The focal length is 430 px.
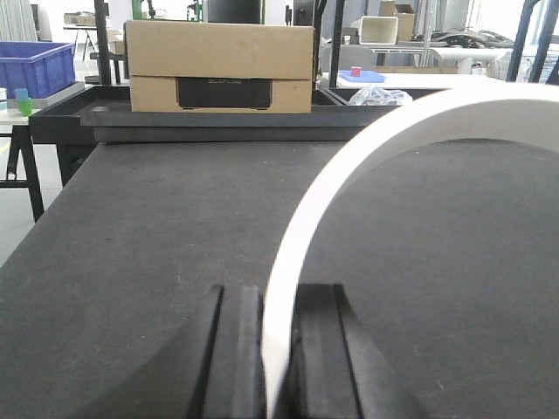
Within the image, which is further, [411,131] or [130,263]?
[130,263]

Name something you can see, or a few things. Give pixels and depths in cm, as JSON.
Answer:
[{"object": "blue bin", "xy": [35, 65], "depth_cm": 155.0}, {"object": "white PVC pipe", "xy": [349, 166], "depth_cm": 12.3}, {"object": "cardboard box", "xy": [218, 65], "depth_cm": 105.7}]

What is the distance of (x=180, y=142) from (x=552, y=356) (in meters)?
0.882

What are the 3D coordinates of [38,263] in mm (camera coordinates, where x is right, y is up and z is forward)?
(-307, -100, 584)

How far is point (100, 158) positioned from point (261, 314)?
0.978 m

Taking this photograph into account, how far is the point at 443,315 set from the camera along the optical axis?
0.493 metres

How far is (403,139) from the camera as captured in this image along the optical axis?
0.139 metres

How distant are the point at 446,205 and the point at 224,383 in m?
0.784

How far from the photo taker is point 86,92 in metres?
1.802

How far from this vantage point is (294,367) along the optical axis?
79 mm

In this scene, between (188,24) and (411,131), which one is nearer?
(411,131)

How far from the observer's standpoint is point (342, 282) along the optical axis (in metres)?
0.550

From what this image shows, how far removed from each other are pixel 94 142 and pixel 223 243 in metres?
1.025

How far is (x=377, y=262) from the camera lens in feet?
1.957

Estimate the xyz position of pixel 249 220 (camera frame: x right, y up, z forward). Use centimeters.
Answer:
(-3.1, -5.1, 70.8)

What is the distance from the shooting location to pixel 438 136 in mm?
156

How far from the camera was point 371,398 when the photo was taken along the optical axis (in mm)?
69
